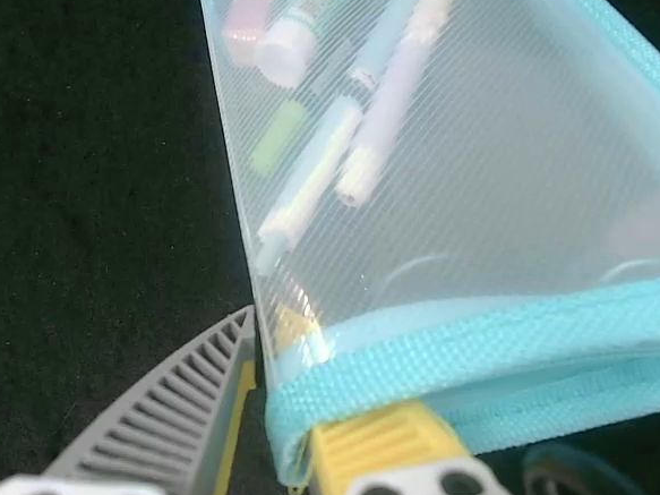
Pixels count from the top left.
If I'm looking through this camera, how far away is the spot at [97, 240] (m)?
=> 0.238
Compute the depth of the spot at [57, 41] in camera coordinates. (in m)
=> 0.228
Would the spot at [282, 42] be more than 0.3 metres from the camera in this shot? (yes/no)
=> No
